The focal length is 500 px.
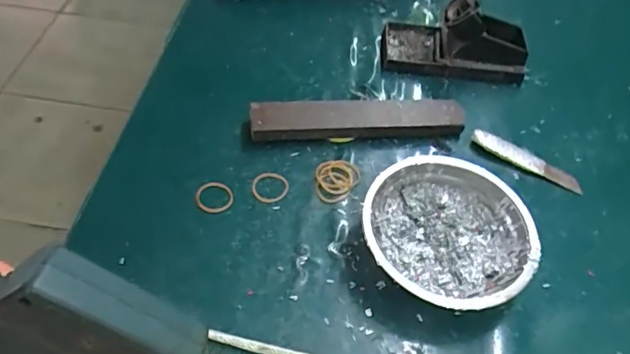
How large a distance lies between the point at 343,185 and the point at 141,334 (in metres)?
0.254

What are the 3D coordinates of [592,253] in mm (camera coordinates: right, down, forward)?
(225, 62, 404)

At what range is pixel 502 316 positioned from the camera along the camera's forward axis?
0.367m

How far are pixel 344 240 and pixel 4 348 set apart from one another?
0.248 m

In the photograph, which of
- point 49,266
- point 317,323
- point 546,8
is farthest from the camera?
point 546,8

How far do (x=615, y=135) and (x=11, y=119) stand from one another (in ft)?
4.485

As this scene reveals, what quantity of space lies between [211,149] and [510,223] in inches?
10.05

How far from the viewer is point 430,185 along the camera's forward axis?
413 mm

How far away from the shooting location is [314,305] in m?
0.361

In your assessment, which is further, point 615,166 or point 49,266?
point 615,166

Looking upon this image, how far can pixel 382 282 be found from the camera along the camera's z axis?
0.376m

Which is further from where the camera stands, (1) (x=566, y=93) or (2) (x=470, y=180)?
(1) (x=566, y=93)

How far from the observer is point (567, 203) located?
43.2cm

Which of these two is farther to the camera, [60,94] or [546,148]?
[60,94]

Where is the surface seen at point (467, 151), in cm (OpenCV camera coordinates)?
(14.5, -2.4, 47.3)

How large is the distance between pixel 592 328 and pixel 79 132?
1.323m

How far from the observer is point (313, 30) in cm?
55.2

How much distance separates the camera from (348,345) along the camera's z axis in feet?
1.128

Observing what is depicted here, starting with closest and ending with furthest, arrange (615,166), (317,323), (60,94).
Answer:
(317,323)
(615,166)
(60,94)

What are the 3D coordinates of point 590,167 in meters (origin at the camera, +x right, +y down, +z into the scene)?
(0.255, -0.009, 0.461)

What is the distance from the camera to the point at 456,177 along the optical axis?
15.98 inches

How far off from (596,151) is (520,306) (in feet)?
0.637

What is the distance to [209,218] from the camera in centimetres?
40.3
